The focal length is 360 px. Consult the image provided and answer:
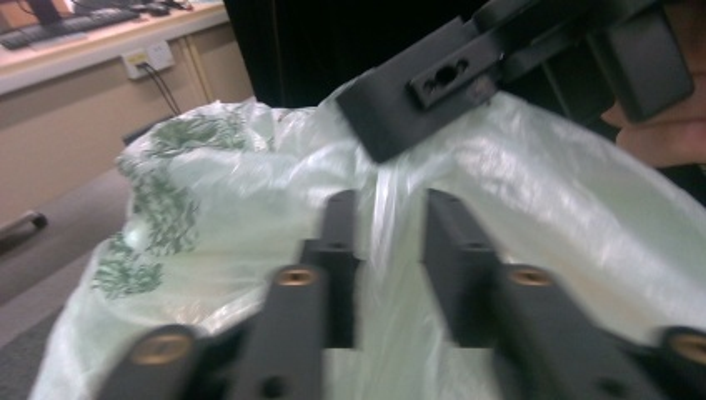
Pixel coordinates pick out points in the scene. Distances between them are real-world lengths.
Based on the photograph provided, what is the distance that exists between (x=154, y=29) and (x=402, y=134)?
5.133 ft

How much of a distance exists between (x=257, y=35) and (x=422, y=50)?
4.818ft

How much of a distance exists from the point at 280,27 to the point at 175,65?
448mm

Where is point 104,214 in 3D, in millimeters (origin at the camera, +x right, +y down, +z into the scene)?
(-1162, 64, 1671)

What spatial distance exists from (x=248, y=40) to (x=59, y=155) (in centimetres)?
77.7

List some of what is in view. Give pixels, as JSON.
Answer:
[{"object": "bag film", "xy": [392, 207]}]

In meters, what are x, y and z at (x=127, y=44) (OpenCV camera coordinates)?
(-0.793, -0.548, 1.256)

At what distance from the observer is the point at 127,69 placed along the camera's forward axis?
1284 mm

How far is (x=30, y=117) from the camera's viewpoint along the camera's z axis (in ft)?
3.672

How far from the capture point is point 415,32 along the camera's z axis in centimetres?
115.9

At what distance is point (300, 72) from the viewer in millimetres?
1458

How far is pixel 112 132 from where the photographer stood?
1.318 meters

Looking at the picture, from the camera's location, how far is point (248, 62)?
145.9cm

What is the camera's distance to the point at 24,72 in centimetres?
106.2

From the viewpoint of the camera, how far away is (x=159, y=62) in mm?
1360

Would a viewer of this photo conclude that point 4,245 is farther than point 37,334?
Yes

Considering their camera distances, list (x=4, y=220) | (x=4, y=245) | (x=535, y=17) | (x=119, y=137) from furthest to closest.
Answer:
1. (x=4, y=245)
2. (x=119, y=137)
3. (x=4, y=220)
4. (x=535, y=17)

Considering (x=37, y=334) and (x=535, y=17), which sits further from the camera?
(x=37, y=334)
